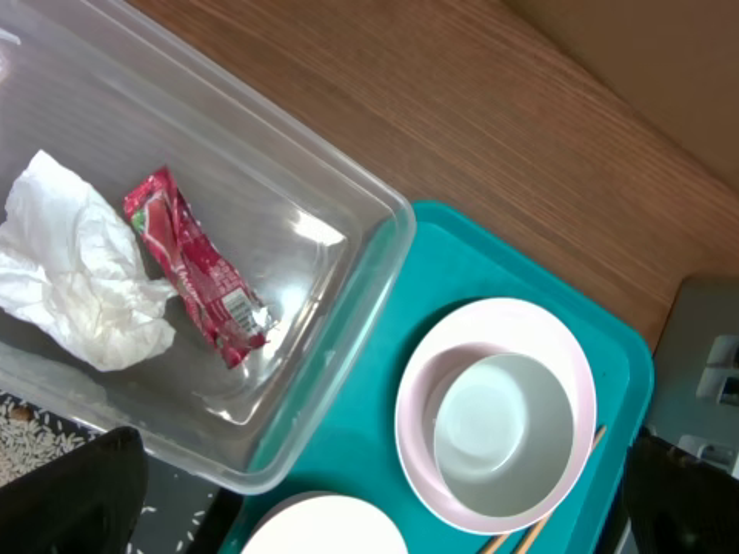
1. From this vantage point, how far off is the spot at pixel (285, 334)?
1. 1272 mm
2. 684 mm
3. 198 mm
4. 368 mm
4
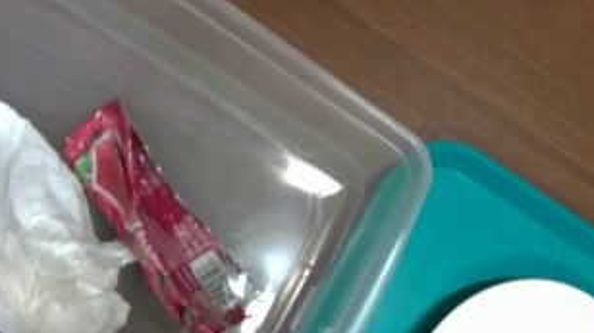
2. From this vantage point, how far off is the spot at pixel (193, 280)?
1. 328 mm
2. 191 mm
1
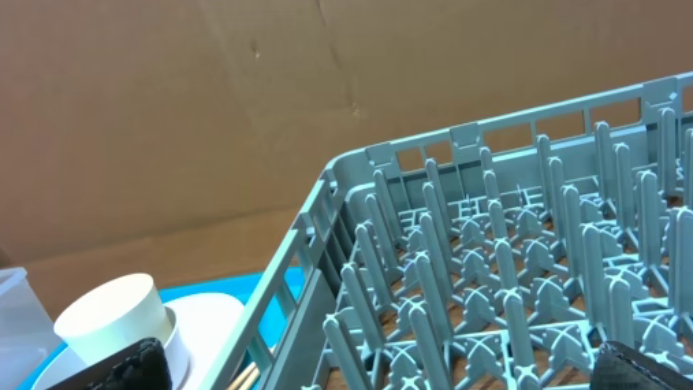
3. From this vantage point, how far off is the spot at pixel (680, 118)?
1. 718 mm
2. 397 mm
2
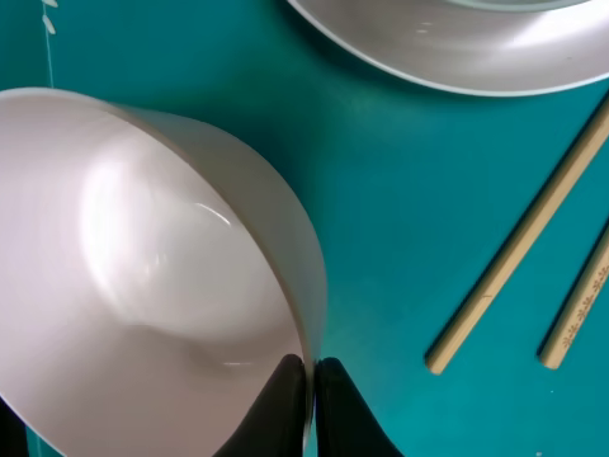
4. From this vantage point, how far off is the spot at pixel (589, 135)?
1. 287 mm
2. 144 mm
2
